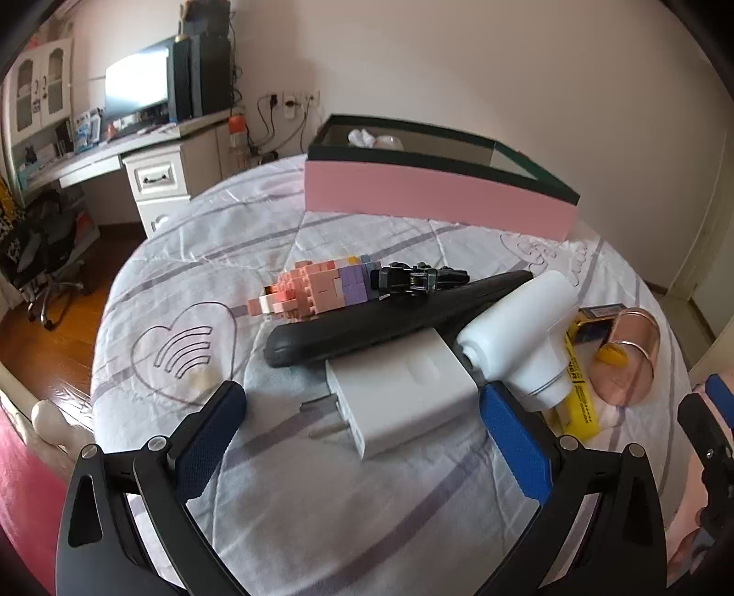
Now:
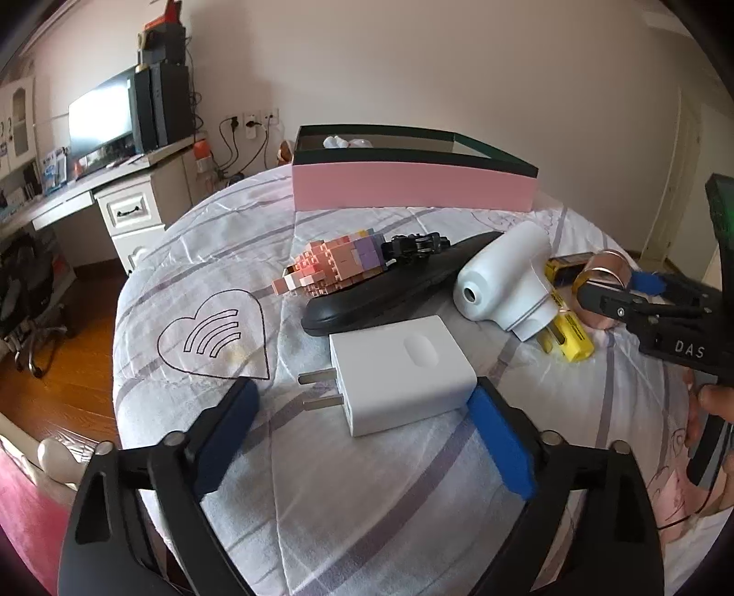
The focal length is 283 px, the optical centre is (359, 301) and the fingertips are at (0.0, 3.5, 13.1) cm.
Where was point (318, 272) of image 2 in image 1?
[290, 300]
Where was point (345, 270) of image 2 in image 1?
[323, 302]
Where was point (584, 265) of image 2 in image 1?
[611, 323]
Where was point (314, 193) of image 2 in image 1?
[328, 194]
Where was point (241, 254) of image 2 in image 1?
[233, 258]
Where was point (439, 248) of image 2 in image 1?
[435, 289]
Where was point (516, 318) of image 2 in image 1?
[523, 393]
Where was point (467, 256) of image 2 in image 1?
[477, 302]
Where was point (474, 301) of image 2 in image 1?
[473, 370]
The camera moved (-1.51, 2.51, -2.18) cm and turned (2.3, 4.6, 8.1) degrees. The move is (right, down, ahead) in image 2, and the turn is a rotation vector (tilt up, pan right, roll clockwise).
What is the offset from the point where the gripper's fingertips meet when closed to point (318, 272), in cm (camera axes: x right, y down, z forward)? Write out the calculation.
Match in image 1: (290, 300)
Lens distortion: small
With the camera's turn undone = (290, 300) rotated by (-2.3, -4.6, -8.1) degrees = (267, 323)
Parallax in x = 267 - 318 = -51 px
Pixels from centre = 267 - 359 = -92 px
Depth = (focal length * move right - pixels from centre * move ahead) / parallax = (283 * (-1.51) - (-92) * (-2.18)) / (-51) = (-427.33 - 200.56) / (-51) = -627.89 / (-51) = 12.3 cm
Right of the camera = (x - centre x) * depth / focal length = (318 - 359) * 12.3 / 283 = -1.8 cm
Down from the camera = (y - centre y) * depth / focal length = (272 - 301) * 12.3 / 283 = -1.3 cm
From the fingertips = (right, down, depth) - fingertips = (-1.8, -1.3, 12.3) - (0.0, 3.5, 13.1) = (-1.8, -4.8, -0.8) cm
Between the fingers? no
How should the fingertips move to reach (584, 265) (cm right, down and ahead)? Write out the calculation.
Match in image 1: (611, 323)
Lens distortion: too large to triangulate
Estimated depth ≈ 17.4 cm
Right of the camera ≈ 18.2 cm
Down from the camera ≈ -2.9 cm
From the fingertips = (right, down, depth) - fingertips = (18.2, -2.9, 17.4) - (0.0, 3.5, 13.1) = (18.2, -6.4, 4.3) cm
Between the fingers? no
